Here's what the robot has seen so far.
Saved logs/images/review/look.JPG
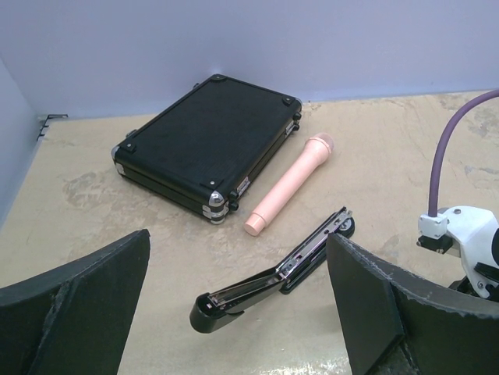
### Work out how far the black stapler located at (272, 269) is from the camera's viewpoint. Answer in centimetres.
37 cm.

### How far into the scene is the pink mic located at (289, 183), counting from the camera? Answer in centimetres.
47 cm.

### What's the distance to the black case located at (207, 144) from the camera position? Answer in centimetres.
48 cm.

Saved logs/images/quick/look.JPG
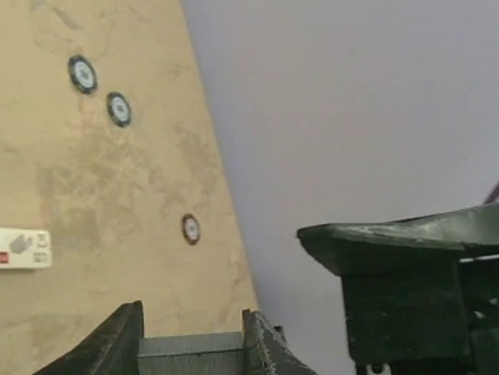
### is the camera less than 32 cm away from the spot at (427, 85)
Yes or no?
No.

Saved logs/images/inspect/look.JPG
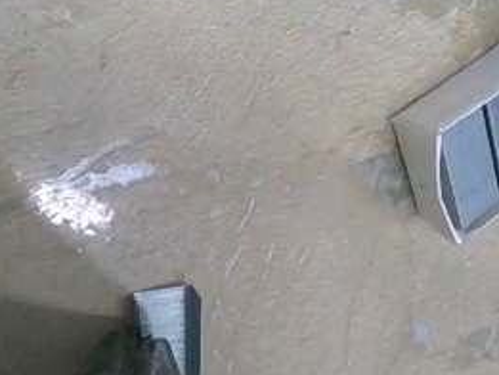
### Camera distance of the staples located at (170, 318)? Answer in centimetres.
15 cm.

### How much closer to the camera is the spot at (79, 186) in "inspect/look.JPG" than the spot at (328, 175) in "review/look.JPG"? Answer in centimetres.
40 cm.

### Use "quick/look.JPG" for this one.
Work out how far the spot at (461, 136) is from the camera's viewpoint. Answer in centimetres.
73 cm.

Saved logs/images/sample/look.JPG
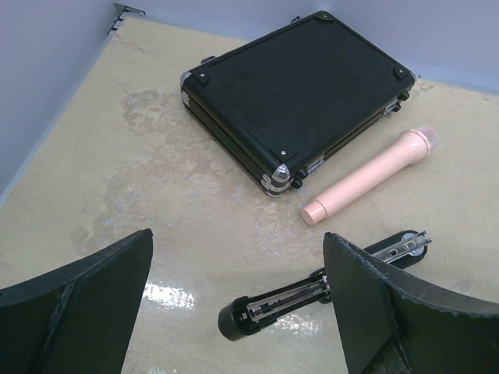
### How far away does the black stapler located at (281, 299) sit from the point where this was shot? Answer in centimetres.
26 cm.

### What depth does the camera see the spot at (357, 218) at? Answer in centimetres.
40 cm.

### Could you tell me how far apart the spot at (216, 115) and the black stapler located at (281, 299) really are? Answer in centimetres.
24 cm.

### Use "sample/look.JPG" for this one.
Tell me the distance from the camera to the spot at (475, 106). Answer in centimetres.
53 cm.

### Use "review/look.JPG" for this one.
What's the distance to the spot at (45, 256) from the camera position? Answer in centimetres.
41 cm.

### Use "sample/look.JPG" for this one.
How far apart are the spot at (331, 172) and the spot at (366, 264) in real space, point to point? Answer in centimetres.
34 cm.

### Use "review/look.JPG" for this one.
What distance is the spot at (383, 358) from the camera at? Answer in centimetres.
9 cm.

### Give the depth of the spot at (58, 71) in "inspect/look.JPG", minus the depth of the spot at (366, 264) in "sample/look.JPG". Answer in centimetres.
2 cm.

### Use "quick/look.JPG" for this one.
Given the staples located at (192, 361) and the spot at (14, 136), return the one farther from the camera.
The spot at (14, 136).

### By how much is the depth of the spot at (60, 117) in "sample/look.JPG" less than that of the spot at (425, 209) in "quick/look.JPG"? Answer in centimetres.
33 cm.

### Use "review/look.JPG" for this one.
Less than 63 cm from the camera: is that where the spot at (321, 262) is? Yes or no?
Yes.

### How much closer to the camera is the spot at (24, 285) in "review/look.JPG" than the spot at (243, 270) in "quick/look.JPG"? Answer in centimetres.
71 cm.

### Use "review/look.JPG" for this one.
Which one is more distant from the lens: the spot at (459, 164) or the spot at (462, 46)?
The spot at (462, 46).

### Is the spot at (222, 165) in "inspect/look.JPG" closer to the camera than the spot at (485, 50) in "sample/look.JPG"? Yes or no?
Yes.

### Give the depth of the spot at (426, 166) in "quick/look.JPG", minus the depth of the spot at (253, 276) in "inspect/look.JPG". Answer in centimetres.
59 cm.

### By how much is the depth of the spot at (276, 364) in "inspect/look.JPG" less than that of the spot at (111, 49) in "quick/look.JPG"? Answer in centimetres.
43 cm.

